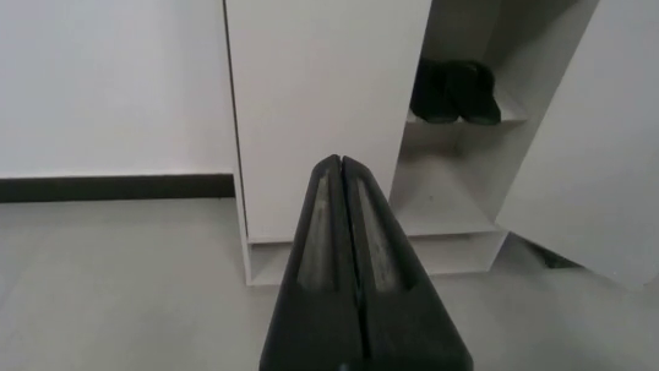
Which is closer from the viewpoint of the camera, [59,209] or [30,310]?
[30,310]

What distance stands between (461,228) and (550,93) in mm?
283

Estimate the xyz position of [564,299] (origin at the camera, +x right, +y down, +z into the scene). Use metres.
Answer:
(0.481, 0.235, 0.836)

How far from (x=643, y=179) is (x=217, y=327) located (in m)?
0.745

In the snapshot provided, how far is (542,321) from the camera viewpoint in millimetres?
797

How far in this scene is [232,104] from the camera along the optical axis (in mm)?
531

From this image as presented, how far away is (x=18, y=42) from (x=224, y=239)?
1.752ft

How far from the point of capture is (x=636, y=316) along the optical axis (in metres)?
0.824

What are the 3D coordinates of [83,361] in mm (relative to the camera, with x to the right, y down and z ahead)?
(-419, 301, 648)

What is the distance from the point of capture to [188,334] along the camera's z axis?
71.0 centimetres

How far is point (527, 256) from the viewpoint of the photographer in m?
0.909

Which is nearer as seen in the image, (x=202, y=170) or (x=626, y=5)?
(x=626, y=5)

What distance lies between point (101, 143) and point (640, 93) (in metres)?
0.967

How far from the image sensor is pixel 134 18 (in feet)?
2.259

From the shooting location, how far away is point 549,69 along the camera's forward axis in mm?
636

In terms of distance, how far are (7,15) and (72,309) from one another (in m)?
0.536

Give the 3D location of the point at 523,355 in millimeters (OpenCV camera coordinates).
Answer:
(356, 313, 743)

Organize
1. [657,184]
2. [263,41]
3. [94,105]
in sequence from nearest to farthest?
[263,41]
[657,184]
[94,105]

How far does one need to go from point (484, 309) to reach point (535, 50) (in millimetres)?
488

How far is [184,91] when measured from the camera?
2.581ft

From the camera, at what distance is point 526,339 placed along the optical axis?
29.99 inches

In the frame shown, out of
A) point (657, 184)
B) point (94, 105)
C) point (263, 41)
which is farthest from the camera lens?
point (94, 105)

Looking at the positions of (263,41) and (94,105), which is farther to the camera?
(94,105)
